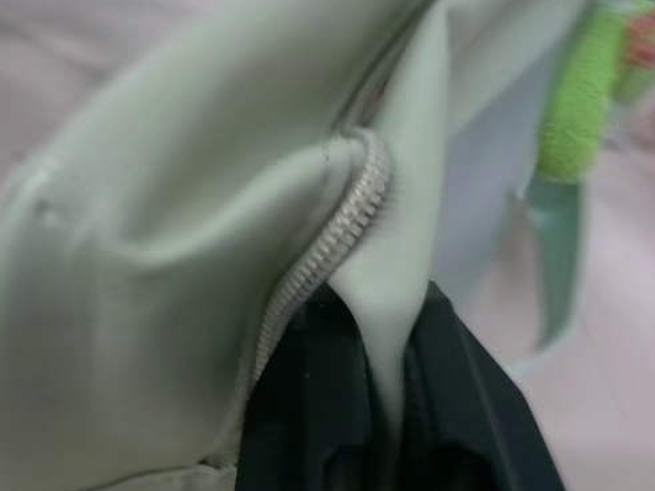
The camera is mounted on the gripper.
Input: Can you tell how far the zipper at <334, 238> is from the camera? Measure in cm. Answer in a sentence.
Output: The distance between the camera and the zipper at <334, 238> comes out to 7.1 centimetres.
Input: Need to know if the surface at <490, 0> is further from the camera than the surface at <23, 52>. Return a boolean.
Output: False
Input: How far is it from the surface at <234, 74> over to the surface at <242, 191>? Measure in cm. Use a full sentence.
Output: The surface at <234, 74> and the surface at <242, 191> sit about 1.6 centimetres from each other.
Input: Tell me the distance from the camera to the surface at <383, 362>. Measure in cm. Use a full sentence.
Output: The z-distance from the camera to the surface at <383, 362> is 6.6 centimetres.
Input: The surface at <234, 74>: more than 3.8 centimetres from the lens or not? Return a boolean.
Output: True
Input: Can you measure the zipper at <334, 238> to the surface at <426, 196>? Measure in cm. Use a full sentence.
Output: The direct distance between the zipper at <334, 238> and the surface at <426, 196> works out to 1.5 centimetres.
Input: Check: the surface at <266, 202> nearer than 20 centimetres to camera? Return a boolean.
Output: True
